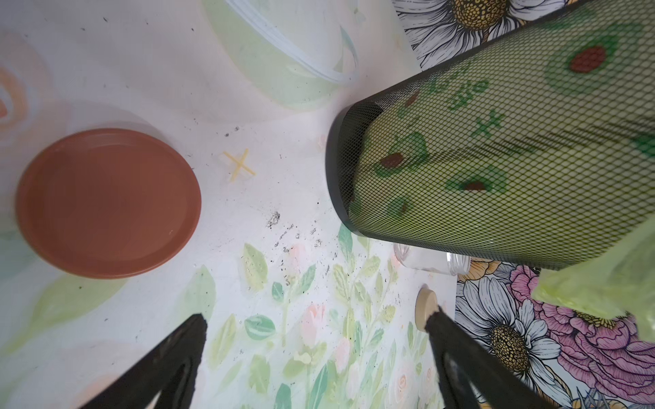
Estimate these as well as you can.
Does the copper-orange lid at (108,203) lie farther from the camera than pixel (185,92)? No.
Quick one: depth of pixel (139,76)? 15.1 centimetres.
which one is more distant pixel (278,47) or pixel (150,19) Pixel (278,47).
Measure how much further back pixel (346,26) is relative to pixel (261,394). 11.9 centimetres.
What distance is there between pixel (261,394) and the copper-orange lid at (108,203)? 19.7 centimetres.
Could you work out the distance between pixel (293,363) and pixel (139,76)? 26.8 centimetres.
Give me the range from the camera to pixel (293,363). 23.8 centimetres.
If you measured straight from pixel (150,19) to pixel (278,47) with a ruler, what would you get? 11.3 centimetres.
